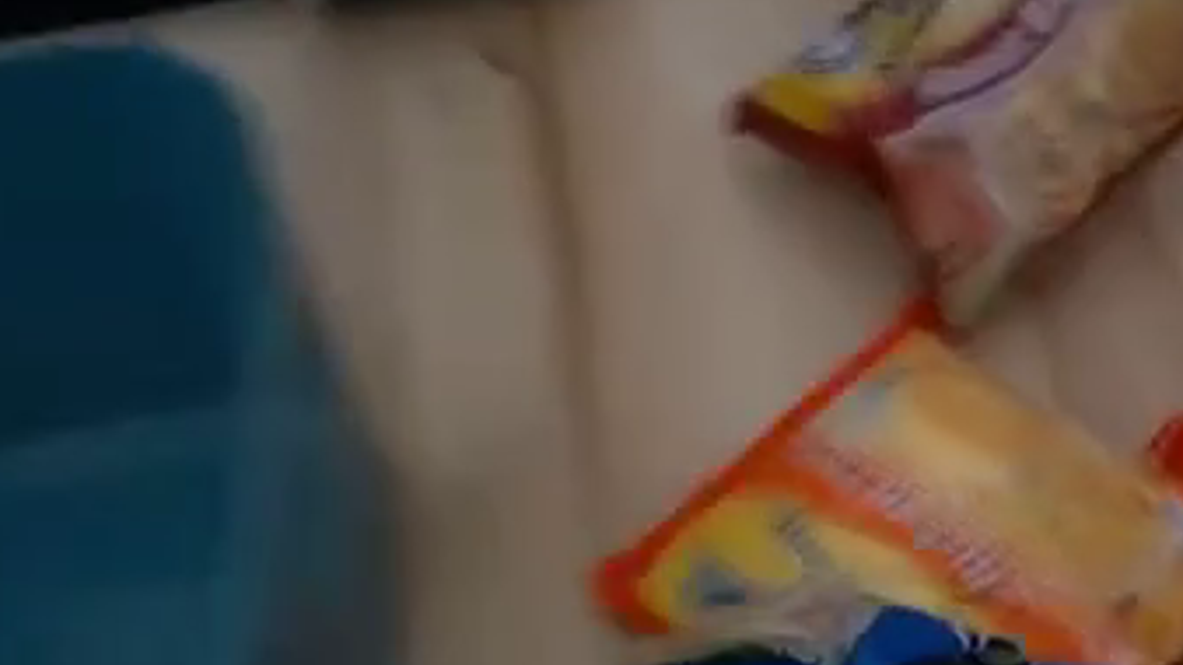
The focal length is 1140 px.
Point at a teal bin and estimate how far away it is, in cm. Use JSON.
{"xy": [1, 477], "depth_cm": 31.9}
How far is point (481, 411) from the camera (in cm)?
32.8
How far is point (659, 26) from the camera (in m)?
0.400
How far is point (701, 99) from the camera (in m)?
0.383
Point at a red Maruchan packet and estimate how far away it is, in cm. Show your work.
Position in the image: (1030, 113)
Edge pixels: (975, 2), (1133, 170)
Size in pixels = sqrt((1133 - 975)^2 + (170 - 2)^2) = 231 px
Real size ≈ 6.3 cm
Distance = focal length * real size / size in pixels = 1140 * 6.3 / 231 = 31.1 cm
